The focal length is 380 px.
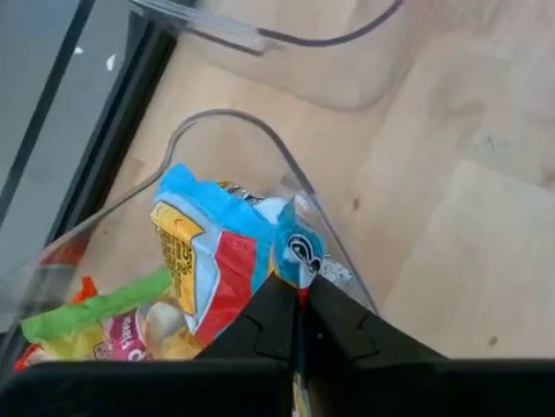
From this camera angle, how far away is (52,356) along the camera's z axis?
0.191 metres

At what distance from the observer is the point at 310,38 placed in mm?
244

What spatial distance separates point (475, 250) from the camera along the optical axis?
212 millimetres

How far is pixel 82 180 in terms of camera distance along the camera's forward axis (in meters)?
0.269

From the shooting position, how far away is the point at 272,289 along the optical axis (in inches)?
3.43

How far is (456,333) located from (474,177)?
86 millimetres

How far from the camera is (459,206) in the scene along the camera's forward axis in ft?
0.705

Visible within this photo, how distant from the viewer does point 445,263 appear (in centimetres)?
21.5

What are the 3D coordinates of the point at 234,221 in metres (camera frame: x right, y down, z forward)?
(-0.014, 0.004, 0.123)

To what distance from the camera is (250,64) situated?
255 millimetres

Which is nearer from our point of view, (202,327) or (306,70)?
(202,327)

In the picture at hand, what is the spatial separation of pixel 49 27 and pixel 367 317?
1.838 m

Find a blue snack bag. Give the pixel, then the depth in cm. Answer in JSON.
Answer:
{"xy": [217, 248], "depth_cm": 12.3}

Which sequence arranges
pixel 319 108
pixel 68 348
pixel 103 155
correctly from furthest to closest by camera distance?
pixel 103 155 > pixel 319 108 > pixel 68 348

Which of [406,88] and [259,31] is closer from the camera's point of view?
[406,88]

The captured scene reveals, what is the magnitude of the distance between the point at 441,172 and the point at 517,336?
0.096 meters

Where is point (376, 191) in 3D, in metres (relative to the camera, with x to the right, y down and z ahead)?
(0.059, -0.010, 0.228)

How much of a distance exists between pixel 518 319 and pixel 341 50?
0.183 m
